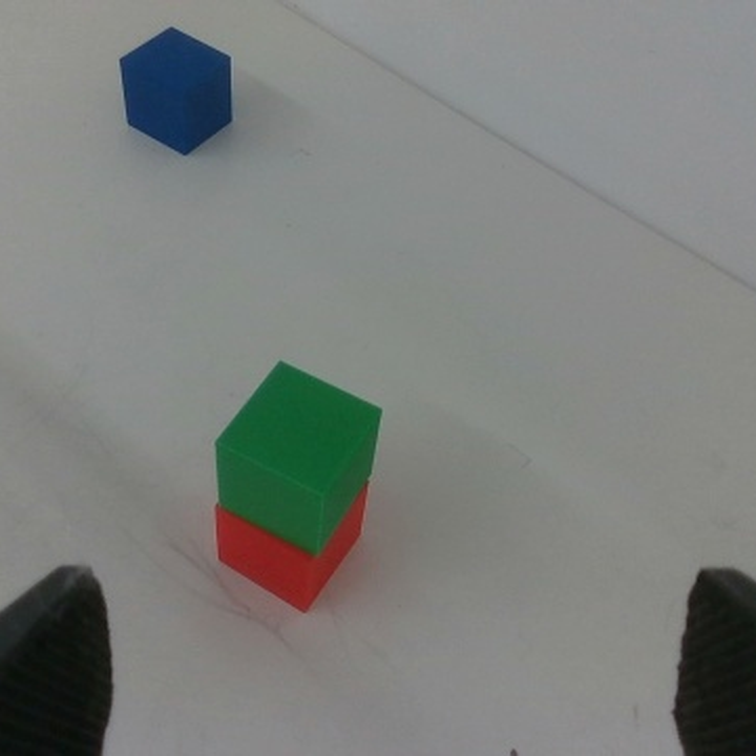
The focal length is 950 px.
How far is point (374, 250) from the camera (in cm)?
58.8
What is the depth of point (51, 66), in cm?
66.2
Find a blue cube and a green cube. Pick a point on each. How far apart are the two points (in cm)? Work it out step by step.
Blue cube: pixel (175, 70), depth ≈ 60.1 cm
Green cube: pixel (297, 442), depth ≈ 38.3 cm
Difference in the image plane ≈ 23.7 cm
Depth difference = 60.1 - 38.3 = 21.8 cm
Distance = sqrt(difference in the image plane^2 + depth difference^2) = sqrt(23.7^2 + 21.8^2) = 32.2 cm
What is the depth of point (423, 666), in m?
0.433
